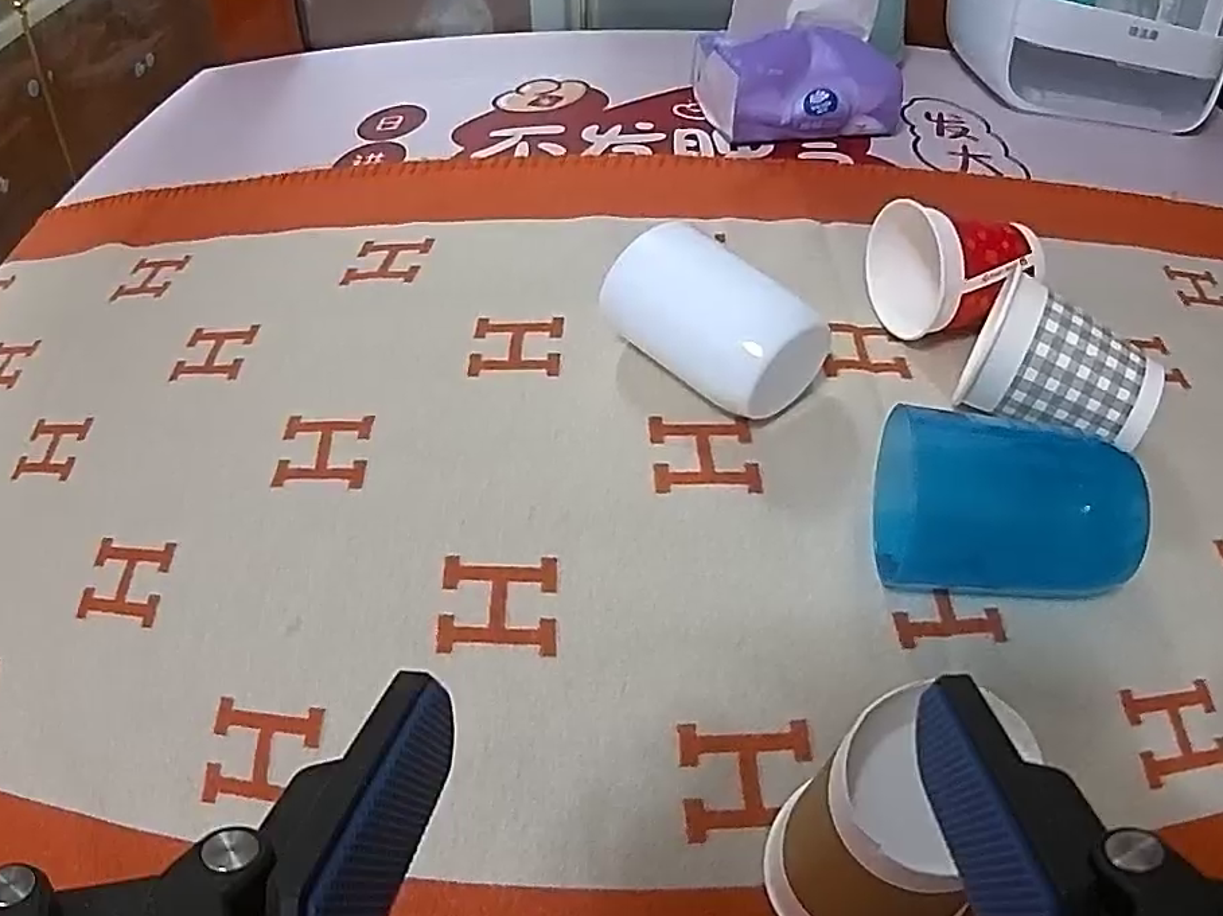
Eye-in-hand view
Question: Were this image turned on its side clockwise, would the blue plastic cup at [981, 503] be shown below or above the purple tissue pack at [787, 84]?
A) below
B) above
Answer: A

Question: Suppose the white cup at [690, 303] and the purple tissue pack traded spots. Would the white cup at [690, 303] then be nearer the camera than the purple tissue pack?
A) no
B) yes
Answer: A

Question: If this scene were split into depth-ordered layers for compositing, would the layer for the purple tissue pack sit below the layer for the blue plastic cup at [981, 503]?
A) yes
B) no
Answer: A

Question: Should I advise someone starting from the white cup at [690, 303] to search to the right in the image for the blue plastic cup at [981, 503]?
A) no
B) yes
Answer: B

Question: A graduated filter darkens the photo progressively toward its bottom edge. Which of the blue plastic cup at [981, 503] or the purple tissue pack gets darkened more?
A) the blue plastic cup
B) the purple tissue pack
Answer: A

